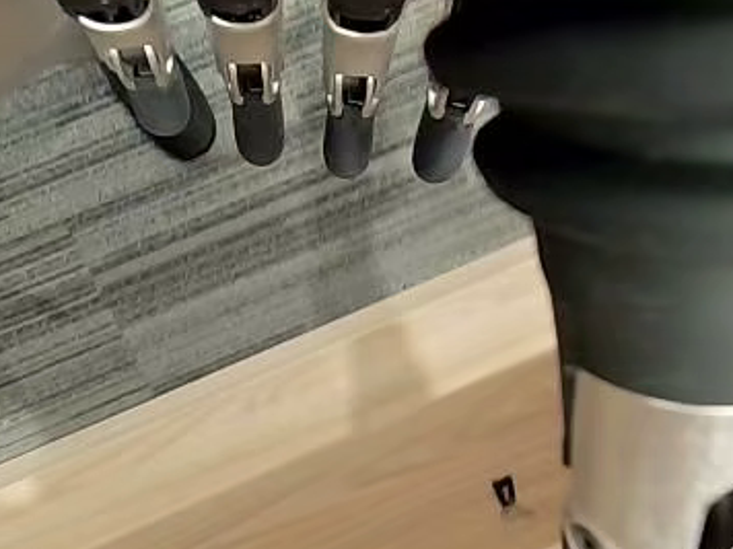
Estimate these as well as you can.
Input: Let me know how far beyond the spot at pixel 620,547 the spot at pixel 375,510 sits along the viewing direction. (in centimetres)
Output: ~54.3cm
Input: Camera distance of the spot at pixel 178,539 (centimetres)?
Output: ~58.0cm
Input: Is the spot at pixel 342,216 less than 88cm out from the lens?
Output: Yes
